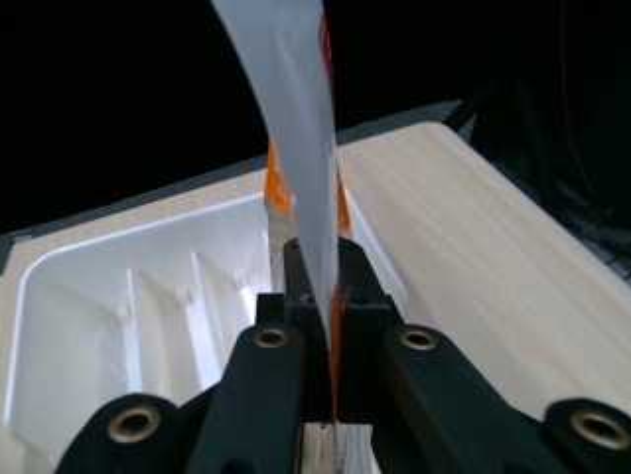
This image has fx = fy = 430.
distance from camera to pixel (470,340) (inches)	13.4
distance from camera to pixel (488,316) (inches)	13.9
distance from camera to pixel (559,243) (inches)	15.9
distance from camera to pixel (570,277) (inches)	14.9
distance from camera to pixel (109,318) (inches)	13.4
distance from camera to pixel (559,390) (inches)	12.4
